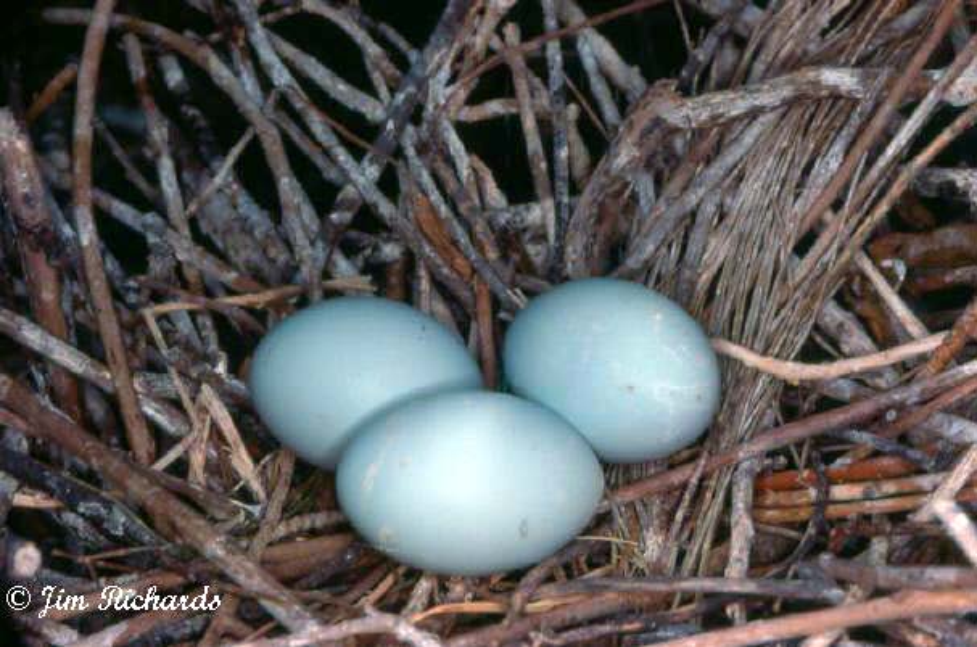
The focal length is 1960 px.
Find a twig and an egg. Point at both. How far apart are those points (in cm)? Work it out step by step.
Twig: at (828, 369), depth ≈ 32.6 cm
Egg: at (469, 482), depth ≈ 30.0 cm
Gap across the image ≈ 6.2 cm
Depth gap = 32.6 - 30.0 = 2.6 cm
Straight-line distance = sqrt(gap across the image^2 + depth gap^2) = sqrt(6.2^2 + 2.6^2) = 6.7 cm
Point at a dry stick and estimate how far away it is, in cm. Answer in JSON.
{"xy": [168, 173], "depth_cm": 34.9}
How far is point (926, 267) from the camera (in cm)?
35.1
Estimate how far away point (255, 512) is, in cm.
32.7
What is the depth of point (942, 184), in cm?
34.3
